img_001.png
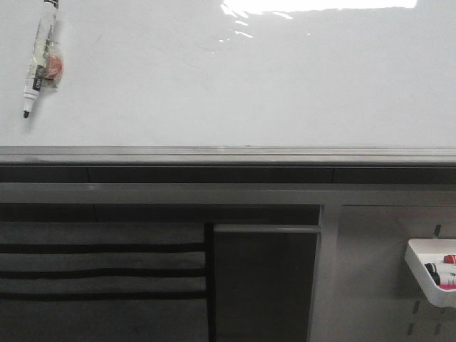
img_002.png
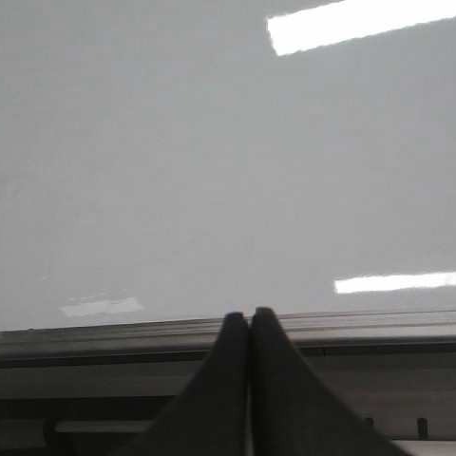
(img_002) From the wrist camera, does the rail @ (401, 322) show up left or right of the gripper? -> right
